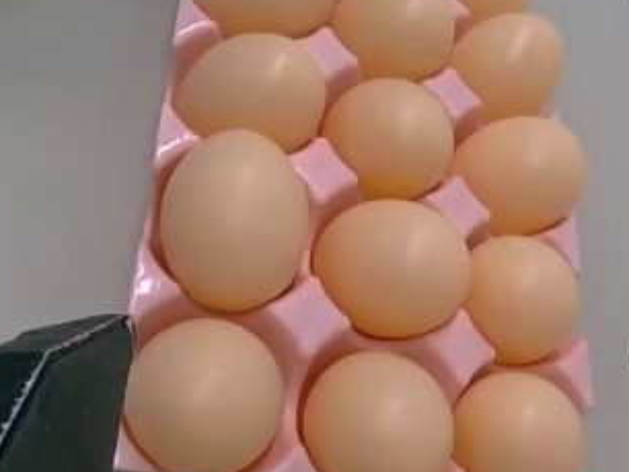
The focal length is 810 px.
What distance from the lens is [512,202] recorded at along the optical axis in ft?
0.851

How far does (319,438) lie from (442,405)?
0.106 ft

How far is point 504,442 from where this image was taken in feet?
0.689

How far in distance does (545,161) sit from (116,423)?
0.195 metres

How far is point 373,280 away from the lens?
21.7 cm

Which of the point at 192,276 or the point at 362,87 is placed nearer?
the point at 192,276

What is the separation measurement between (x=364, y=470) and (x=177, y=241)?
0.073 m

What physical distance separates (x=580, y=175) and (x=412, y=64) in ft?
0.215

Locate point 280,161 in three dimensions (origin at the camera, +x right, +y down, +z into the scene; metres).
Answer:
(-0.009, -0.020, 0.217)

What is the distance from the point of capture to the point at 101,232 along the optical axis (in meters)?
0.244

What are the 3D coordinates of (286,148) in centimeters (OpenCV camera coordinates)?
(-0.8, -2.5, 23.6)

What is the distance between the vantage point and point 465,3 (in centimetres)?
30.9

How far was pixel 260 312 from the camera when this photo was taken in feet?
0.694

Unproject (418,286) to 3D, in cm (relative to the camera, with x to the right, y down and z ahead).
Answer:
(2.8, 1.4, 21.6)

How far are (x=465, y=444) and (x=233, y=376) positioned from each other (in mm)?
68

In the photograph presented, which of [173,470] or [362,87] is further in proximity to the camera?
[362,87]

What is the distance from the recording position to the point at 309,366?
0.691ft

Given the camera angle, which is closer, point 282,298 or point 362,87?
point 282,298

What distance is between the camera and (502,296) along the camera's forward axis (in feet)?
0.755

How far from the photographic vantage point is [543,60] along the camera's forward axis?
0.286 metres

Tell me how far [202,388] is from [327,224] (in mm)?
70
